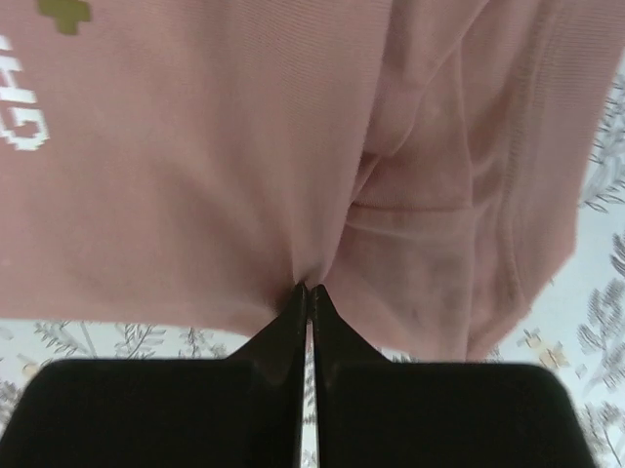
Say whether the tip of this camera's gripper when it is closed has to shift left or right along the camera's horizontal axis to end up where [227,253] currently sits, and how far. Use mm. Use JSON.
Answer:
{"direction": "left", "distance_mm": 30}

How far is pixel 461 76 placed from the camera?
0.12 m

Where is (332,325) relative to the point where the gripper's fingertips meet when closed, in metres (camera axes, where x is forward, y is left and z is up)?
(-0.052, -0.006, -0.003)

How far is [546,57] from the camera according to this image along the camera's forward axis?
120 mm

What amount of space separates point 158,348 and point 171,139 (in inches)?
4.47

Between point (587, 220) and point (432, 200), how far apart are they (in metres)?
0.06

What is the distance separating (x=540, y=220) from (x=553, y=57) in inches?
2.23

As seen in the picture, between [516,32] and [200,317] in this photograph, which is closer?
[516,32]

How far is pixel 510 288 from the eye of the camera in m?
0.16

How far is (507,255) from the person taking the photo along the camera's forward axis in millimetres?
150

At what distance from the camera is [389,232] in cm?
14.6

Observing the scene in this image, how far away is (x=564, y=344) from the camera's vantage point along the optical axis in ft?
0.56

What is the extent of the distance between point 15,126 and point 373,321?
14.0cm

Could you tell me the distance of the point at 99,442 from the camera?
0.03 metres

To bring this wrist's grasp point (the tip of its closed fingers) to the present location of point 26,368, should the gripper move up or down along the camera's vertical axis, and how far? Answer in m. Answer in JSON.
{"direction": "down", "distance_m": 0.049}

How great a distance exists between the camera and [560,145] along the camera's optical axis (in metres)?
0.13

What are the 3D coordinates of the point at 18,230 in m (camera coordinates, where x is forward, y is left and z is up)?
(0.125, 0.097, 0.003)

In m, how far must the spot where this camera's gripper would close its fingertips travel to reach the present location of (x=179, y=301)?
0.05

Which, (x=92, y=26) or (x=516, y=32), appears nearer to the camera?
(x=92, y=26)

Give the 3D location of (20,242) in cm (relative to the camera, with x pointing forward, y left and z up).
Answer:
(12.7, 9.8, -0.1)

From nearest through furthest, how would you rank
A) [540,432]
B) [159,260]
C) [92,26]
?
[540,432]
[92,26]
[159,260]

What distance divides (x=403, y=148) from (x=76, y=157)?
10.5cm

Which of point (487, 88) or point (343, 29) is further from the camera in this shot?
point (487, 88)

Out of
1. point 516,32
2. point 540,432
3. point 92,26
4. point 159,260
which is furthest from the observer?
point 159,260

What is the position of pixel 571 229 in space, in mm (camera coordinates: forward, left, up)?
(144, -98, 3)

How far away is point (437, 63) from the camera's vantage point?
0.394 feet
